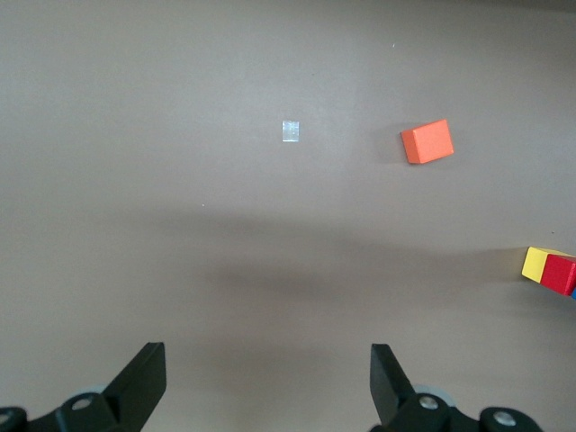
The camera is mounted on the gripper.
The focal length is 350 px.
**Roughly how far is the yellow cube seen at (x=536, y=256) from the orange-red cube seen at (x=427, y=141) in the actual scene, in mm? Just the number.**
268

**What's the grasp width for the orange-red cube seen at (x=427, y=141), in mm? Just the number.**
62

